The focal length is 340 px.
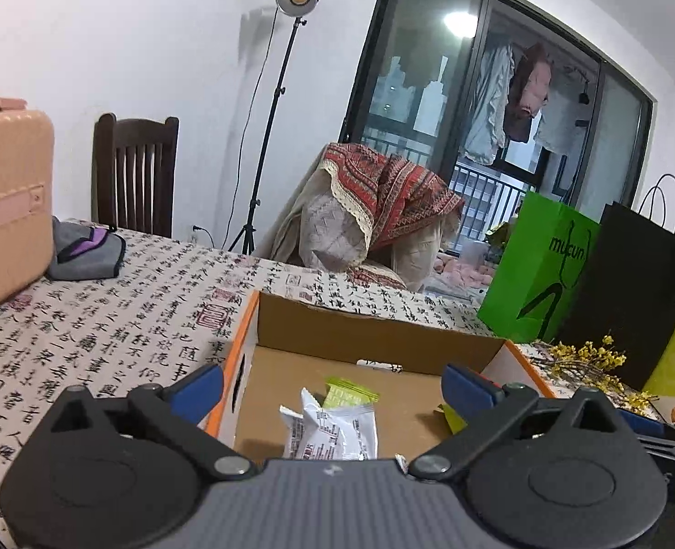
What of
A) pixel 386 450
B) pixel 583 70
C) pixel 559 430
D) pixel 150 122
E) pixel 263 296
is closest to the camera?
pixel 559 430

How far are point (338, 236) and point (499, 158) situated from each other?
3186mm

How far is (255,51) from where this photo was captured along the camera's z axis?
143.0 centimetres

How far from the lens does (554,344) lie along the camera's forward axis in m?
0.607

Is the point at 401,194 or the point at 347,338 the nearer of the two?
the point at 347,338

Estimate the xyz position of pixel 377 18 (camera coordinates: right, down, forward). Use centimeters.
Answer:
(23.2, -146.4, 155.3)

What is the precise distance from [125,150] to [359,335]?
764 mm

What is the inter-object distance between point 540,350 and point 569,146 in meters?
2.931

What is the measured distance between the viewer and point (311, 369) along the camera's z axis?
37.7 cm

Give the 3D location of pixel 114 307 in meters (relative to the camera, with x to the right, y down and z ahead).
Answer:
(-0.285, 0.041, 0.370)

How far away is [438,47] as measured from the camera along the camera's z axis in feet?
5.519

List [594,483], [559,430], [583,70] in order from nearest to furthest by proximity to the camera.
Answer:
[594,483] < [559,430] < [583,70]

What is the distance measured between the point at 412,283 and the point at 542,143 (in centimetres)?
232.0

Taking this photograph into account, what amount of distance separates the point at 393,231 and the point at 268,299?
0.813 m

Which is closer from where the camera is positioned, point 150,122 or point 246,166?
point 150,122

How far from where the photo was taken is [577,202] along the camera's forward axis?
6.860 feet

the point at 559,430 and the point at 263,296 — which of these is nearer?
the point at 559,430

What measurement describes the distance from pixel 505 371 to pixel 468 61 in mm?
1981

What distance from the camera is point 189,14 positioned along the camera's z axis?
0.791m

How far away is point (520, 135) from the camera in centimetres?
272.3

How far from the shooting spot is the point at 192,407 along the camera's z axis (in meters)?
0.102

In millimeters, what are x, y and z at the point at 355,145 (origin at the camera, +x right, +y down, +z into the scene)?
(68, -473, 1194)

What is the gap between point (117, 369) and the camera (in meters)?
0.281
